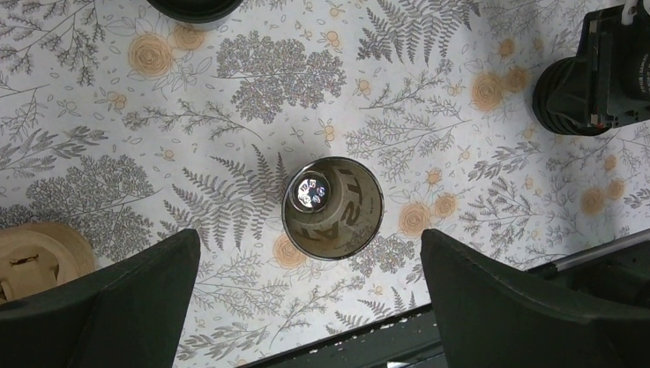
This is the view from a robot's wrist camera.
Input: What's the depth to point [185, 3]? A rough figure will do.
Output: The depth is 264 millimeters.
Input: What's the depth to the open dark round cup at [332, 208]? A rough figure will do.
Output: The depth is 408 millimeters.
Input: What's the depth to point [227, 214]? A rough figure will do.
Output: The depth is 389 millimeters.
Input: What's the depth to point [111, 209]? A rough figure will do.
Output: The depth is 360 millimeters.
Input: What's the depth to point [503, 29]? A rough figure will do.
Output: The depth is 442 millimeters.
